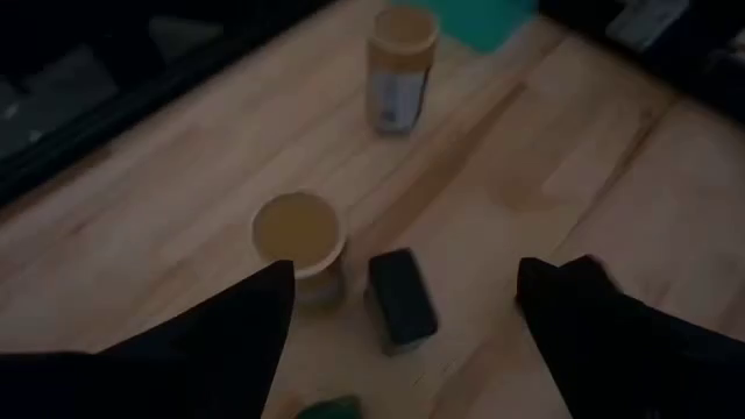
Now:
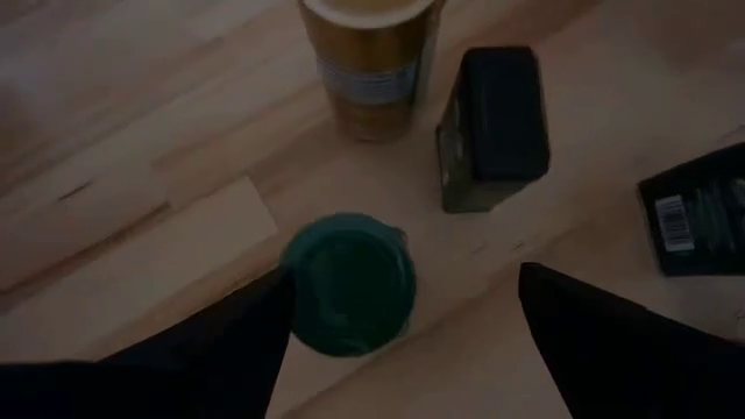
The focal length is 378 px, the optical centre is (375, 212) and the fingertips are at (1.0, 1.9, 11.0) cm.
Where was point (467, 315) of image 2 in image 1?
out of view
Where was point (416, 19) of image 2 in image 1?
[334, 260]
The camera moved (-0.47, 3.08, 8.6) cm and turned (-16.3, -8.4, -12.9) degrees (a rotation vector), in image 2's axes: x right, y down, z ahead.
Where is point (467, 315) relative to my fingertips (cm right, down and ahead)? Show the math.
Same point in image 1: out of view, so can't triangulate
Depth by eye ~ 21.9 cm
Right of the camera = (x - centre x) * depth / focal length = (467 - 375) * 21.9 / 378 = 5.3 cm
Down from the camera = (y - centre y) * depth / focal length = (315 - 212) * 21.9 / 378 = 6.0 cm
Offset = (right, down, depth) - fingertips = (5.3, 6.0, 21.9) - (1.0, 1.9, 11.0) = (4.3, 4.1, 10.9) cm
Would the fingertips close on that exact spot? no
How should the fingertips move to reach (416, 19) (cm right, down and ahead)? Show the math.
Same point in image 1: (334, 260)
Lens distortion: small
Corrected for the turn = (334, 260) rotated by (16.3, 8.4, 12.9) degrees = (392, 148)
Parallax in y = 148 - 19 = 129 px
Pixels from centre = 148 - 212 = -64 px
Depth = (focal length * move down - pixels from centre * move ahead) / parallax = (378 * 3.08 - (-64) * 8.6) / 129 = (1164.24 - (-550.4)) / 129 = 1714.64 / 129 = 13.3 cm
Right of the camera = (x - centre x) * depth / focal length = (416 - 375) * 13.3 / 378 = 1.4 cm
Down from the camera = (y - centre y) * depth / focal length = (19 - 212) * 13.3 / 378 = -6.8 cm
Offset = (right, down, depth) - fingertips = (1.4, -6.8, 13.3) - (1.0, 1.9, 11.0) = (0.4, -8.7, 2.3) cm
Would the fingertips close on that exact spot? no
